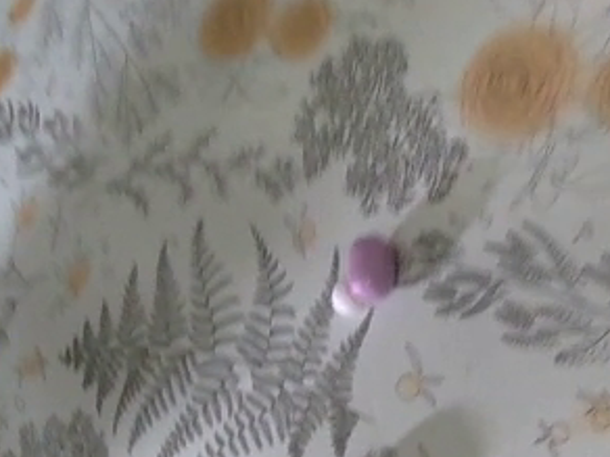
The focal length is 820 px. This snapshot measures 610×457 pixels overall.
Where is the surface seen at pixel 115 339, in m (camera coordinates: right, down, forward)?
(-0.075, 0.045, 0.347)

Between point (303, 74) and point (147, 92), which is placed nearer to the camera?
point (303, 74)

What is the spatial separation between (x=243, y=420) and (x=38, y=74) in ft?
0.80

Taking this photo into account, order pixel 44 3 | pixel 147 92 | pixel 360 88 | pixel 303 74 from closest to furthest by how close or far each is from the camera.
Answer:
pixel 360 88, pixel 303 74, pixel 147 92, pixel 44 3

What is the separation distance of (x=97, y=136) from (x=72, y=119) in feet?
0.08

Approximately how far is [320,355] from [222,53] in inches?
5.91

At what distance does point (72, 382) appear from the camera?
0.36 meters

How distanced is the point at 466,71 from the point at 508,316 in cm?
8.9

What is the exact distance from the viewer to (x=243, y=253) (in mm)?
316

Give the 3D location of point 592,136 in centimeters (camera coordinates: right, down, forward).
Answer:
(8.7, -2.8, 23.9)

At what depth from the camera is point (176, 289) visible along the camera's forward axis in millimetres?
334

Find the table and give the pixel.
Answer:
(19, 67)

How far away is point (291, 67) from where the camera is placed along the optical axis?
0.33 meters

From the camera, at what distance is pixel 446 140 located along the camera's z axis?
0.27 metres

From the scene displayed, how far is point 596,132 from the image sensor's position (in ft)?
0.78

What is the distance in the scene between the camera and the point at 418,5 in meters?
0.30

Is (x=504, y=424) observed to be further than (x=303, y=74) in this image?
No

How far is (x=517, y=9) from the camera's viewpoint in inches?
10.67
